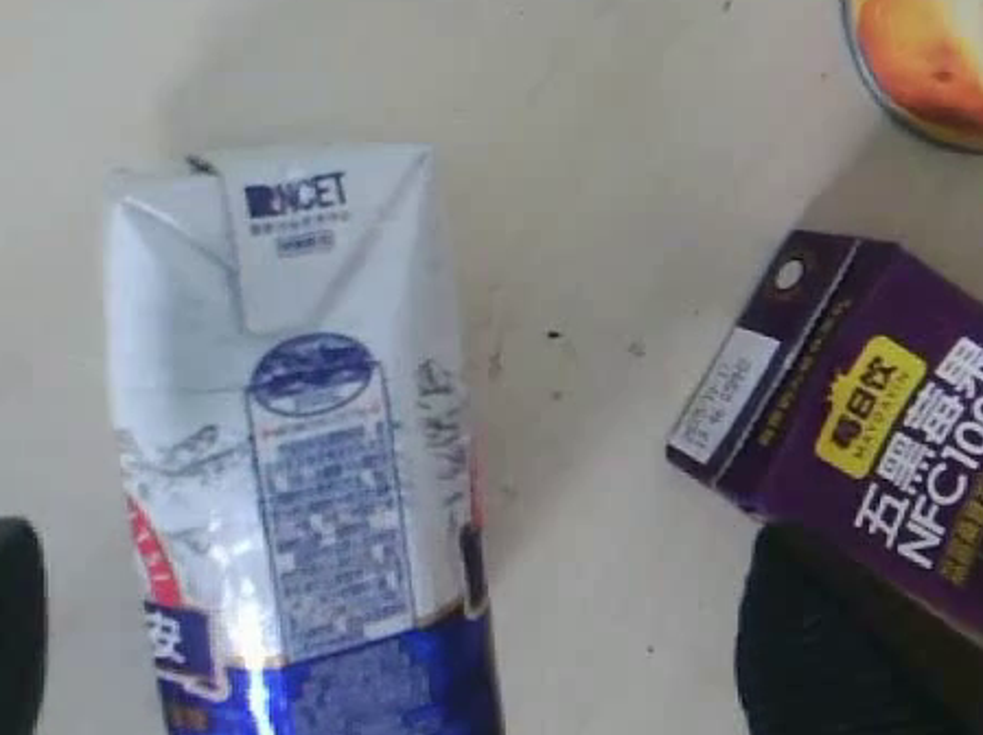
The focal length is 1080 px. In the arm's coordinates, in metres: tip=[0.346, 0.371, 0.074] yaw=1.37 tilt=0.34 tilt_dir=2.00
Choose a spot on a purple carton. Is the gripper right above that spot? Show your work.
Purple carton: pixel (868, 407)
Spot straight below the gripper: (364, 526)
Offset right in the image ≈ 0.092 m
Offset up in the image ≈ 0.005 m
Image right, in the arm's axes = (cos(yaw), sin(yaw)) = (cos(1.37), sin(1.37)) = (0.199, 0.980)
Image up, in the arm's axes = (-sin(yaw), cos(yaw)) = (-0.980, 0.199)
Move = offset right * image right + offset up * image up = 0.092 * (0.199, 0.980) + 0.005 * (-0.980, 0.199) = (0.013, 0.091) m
Goal = tip + move = (0.346, 0.371) + (0.013, 0.091) = (0.359, 0.462) m
Length of the move = sqrt(0.013^2 + 0.091^2) = 0.092 m
Lined up (within 0.02 m)? 0.092 >= 0.02, so no
